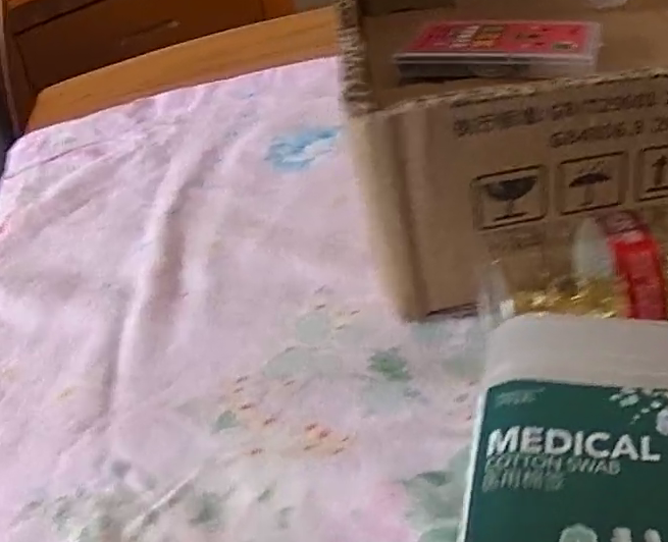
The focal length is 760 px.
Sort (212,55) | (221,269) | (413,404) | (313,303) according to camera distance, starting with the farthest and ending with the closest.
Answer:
1. (212,55)
2. (221,269)
3. (313,303)
4. (413,404)

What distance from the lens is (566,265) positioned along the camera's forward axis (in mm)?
227

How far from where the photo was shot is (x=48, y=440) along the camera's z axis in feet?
0.771

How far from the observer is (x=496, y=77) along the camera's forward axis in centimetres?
31.8

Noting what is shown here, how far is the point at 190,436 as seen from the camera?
0.224 metres

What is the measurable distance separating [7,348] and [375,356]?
5.79 inches

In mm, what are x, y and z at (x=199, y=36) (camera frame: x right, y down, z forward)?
(-218, -362, 1127)

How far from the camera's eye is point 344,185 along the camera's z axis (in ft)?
1.018

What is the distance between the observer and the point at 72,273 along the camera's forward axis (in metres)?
0.302

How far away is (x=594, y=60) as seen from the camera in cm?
29.9

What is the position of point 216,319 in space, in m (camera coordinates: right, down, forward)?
(-0.041, 0.016, 0.262)

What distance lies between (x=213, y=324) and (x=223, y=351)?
0.58 inches

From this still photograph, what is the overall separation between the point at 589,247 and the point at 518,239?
0.021 m

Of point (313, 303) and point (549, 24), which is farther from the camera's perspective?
point (549, 24)

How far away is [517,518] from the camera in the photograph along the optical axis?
0.447 feet

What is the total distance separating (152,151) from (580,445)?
0.900 feet

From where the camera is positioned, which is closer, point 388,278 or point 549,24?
point 388,278

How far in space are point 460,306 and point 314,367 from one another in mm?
49

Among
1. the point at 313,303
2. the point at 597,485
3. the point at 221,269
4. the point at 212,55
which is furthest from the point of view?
the point at 212,55

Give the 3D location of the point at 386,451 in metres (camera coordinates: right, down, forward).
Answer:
(0.014, 0.050, 0.205)

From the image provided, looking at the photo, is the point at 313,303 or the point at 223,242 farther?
the point at 223,242

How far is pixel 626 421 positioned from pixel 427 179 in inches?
3.41

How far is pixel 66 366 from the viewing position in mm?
260
